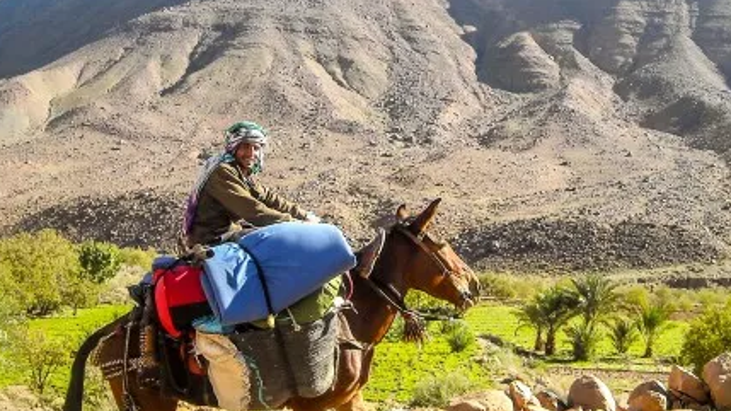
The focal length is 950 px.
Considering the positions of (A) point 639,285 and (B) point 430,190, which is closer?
(A) point 639,285

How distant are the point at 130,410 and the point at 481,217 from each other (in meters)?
65.1

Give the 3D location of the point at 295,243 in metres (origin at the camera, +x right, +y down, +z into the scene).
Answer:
(-0.51, 0.27, 6.87)

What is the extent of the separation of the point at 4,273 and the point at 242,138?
26.3 meters

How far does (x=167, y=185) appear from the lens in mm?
76764

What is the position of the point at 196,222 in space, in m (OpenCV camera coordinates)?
(-1.30, 0.13, 7.29)

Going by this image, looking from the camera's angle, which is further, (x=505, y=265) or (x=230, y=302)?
(x=505, y=265)

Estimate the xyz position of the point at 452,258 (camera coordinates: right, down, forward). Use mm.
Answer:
(745, 453, 8133)

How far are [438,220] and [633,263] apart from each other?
47.4ft

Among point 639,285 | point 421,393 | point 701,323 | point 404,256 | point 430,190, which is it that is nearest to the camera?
point 404,256

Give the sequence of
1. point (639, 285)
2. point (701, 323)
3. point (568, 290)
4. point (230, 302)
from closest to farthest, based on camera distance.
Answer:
point (230, 302) → point (701, 323) → point (568, 290) → point (639, 285)

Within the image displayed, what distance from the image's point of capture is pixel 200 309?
6.79 metres

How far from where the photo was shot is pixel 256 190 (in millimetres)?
7428

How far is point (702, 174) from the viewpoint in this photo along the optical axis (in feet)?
261

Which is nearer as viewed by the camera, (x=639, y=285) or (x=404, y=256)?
(x=404, y=256)

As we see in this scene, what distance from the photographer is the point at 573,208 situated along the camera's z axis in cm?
6948

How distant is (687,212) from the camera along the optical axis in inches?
2677

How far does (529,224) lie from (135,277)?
30654 millimetres

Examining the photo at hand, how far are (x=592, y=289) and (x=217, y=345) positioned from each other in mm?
26245

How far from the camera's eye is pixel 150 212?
6924 cm

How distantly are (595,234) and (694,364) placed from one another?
145ft

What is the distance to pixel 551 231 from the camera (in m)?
64.0

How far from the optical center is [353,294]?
7761 mm
